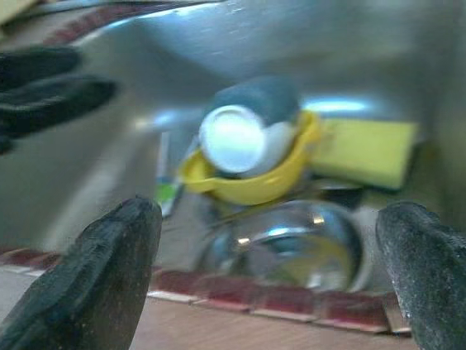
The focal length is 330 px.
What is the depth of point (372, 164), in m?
0.297
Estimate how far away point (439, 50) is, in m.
0.266
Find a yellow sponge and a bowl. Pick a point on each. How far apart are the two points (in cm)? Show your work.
Yellow sponge: at (367, 152), depth: about 30.6 cm
Bowl: at (260, 189), depth: about 29.2 cm
Difference in the image plane: about 10.5 cm
Depth difference = 30.6 - 29.2 = 1.4 cm
Total distance = sqrt(difference in the image plane^2 + depth difference^2) = sqrt(10.5^2 + 1.4^2) = 10.6 cm
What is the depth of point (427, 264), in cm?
7.5
